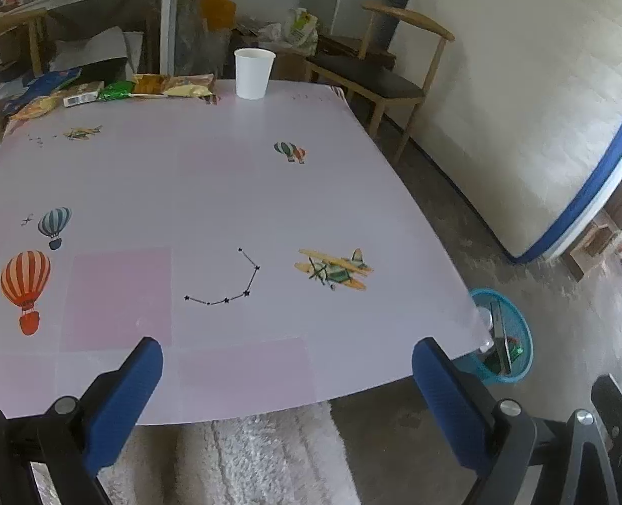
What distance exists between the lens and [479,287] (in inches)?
39.33

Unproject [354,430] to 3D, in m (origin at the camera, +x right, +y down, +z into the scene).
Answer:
(0.106, 0.398, 0.611)

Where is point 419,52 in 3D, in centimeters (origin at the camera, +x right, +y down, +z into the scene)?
(63.6, -112.0, 140.5)

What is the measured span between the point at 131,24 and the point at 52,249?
6.149ft

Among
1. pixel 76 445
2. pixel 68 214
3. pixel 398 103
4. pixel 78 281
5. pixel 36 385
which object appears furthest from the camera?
pixel 398 103

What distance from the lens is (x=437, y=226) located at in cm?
115.8

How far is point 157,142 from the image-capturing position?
356 millimetres

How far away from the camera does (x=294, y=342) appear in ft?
0.736

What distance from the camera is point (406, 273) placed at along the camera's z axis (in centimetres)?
29.6

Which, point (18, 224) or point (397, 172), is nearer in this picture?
point (18, 224)

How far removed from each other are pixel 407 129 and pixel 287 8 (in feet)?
4.948

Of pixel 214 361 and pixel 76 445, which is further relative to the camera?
pixel 214 361

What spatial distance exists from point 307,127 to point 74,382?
0.445m

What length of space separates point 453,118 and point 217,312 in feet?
4.979

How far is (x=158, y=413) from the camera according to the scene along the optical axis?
0.165 metres

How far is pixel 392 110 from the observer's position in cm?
168.4

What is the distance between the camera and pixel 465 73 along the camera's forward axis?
3.853ft

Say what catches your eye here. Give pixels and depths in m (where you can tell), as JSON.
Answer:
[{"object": "pink table", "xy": [203, 201], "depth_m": 0.300}, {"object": "blue mesh trash basket", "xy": [505, 337]}, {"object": "white paper cup", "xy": [254, 73], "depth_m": 0.455}, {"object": "wooden chair", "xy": [390, 65]}, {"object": "fluffy white cloth", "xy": [264, 488], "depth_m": 0.197}]
